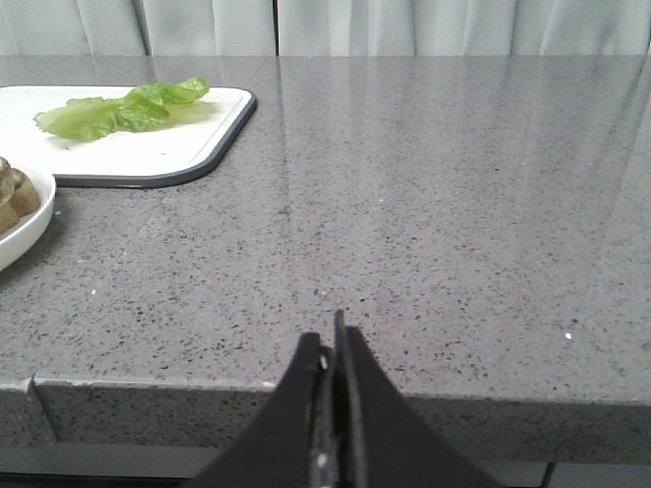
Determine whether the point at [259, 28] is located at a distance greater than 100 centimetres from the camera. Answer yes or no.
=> no
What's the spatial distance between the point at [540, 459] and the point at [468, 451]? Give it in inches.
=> approx. 1.2 inches
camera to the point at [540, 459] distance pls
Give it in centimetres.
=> approx. 20.7 centimetres
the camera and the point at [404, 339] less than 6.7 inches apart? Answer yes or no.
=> no
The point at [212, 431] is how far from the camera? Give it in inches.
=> approx. 8.3 inches
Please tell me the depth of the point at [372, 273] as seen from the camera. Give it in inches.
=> approx. 10.5 inches
